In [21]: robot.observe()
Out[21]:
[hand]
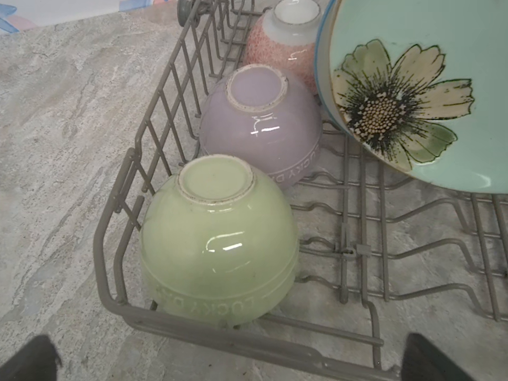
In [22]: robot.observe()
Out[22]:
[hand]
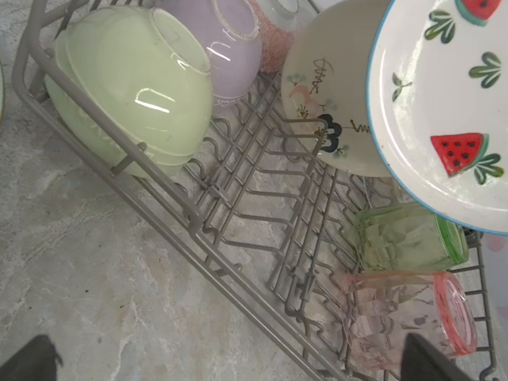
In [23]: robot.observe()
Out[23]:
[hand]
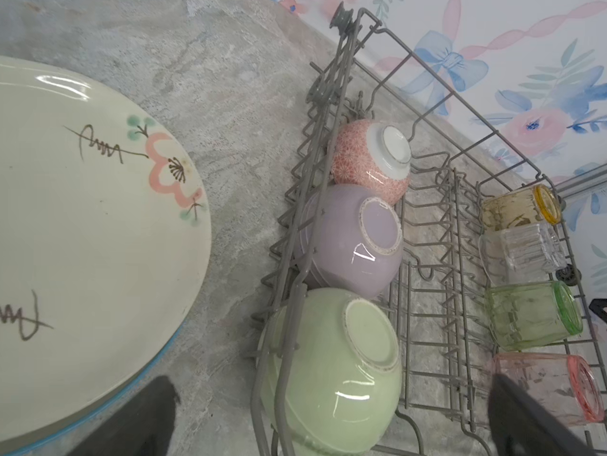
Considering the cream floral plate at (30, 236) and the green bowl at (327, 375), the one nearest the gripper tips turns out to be the green bowl.
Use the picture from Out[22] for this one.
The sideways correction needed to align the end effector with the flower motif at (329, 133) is 126 mm right.
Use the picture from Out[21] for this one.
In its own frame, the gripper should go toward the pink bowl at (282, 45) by 55 mm right and 22 mm up.
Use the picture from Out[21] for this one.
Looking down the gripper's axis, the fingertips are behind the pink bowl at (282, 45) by 272 mm.
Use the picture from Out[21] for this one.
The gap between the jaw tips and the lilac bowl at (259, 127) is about 196 mm.
